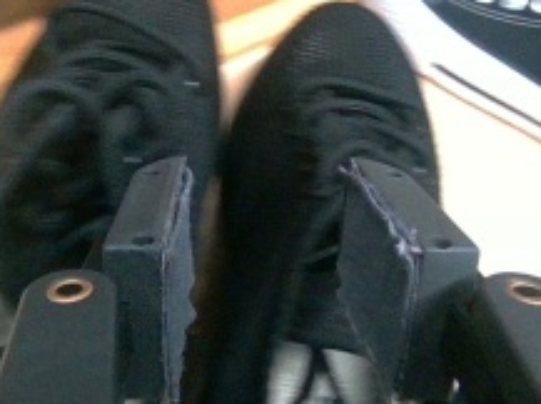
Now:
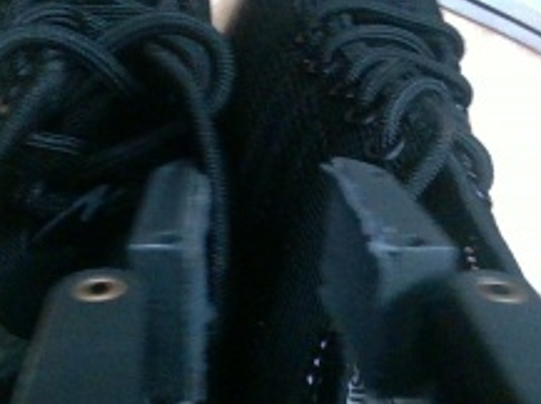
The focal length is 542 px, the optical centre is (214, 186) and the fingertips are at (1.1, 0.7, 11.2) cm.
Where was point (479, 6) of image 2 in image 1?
[495, 101]
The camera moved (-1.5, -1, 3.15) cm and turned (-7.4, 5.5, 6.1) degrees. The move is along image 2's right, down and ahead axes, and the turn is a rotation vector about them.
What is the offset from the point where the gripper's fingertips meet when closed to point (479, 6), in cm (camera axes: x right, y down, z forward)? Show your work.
Match in image 1: (495, 101)
Lens distortion: small
Without the rotation = (495, 101) rotated by (7.4, -5.5, -6.1) degrees = (426, 6)
Parallax in x = 426 - 479 = -53 px
Pixels from centre = 426 - 214 = 212 px
Depth = (focal length * move right - pixels from centre * move ahead) / parallax = (542 * (-1.5) - 212 * 3.15) / (-53) = (-813 - 667.8) / (-53) = -1480.8 / (-53) = 27.9 cm
Right of the camera ~ 13.8 cm
Down from the camera ~ -9.4 cm
Offset = (right, down, depth) - fingertips = (13.8, -9.4, 27.9) - (1.1, 0.7, 11.2) = (12.7, -10.1, 16.7) cm
Would the fingertips close on that exact spot? no
